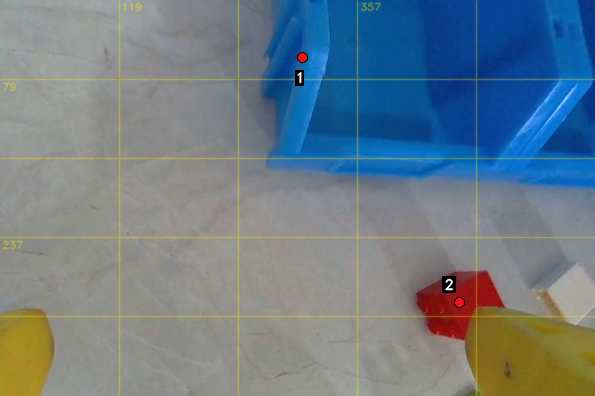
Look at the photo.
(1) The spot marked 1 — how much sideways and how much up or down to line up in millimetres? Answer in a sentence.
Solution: Go 22 millimetres right and 36 millimetres up.
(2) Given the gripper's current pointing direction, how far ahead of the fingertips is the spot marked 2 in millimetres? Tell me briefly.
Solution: Something like 134 millimetres.
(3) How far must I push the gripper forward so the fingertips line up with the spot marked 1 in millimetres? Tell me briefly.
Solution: 136 millimetres forward.
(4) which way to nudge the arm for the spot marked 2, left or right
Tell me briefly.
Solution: Right, that's it.
